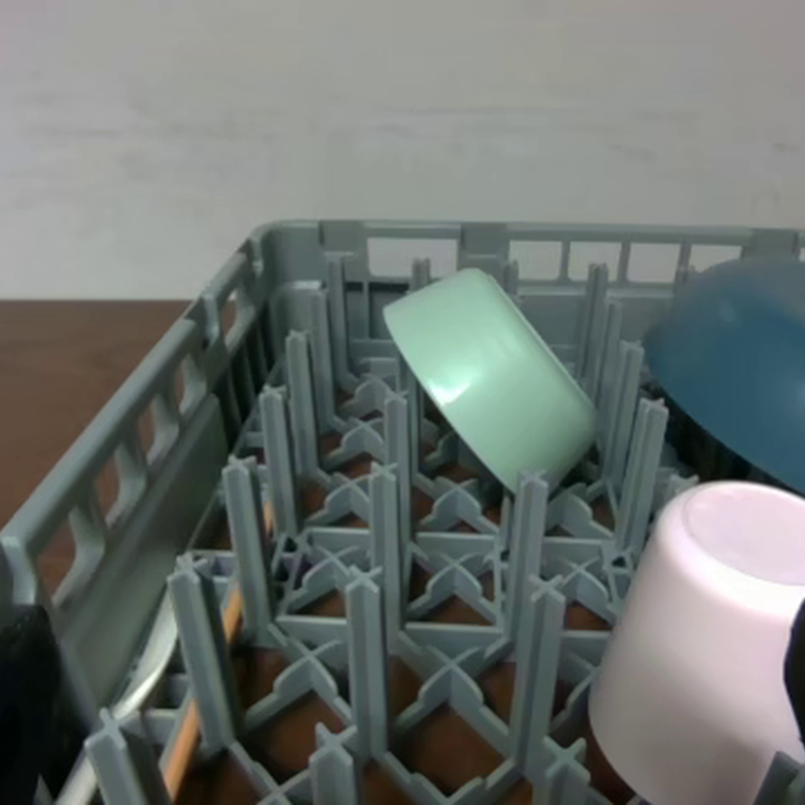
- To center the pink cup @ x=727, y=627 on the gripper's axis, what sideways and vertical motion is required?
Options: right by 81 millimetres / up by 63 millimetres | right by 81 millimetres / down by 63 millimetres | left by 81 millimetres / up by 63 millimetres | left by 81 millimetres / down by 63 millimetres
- right by 81 millimetres / down by 63 millimetres
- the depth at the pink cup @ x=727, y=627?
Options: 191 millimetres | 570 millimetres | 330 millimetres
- 191 millimetres
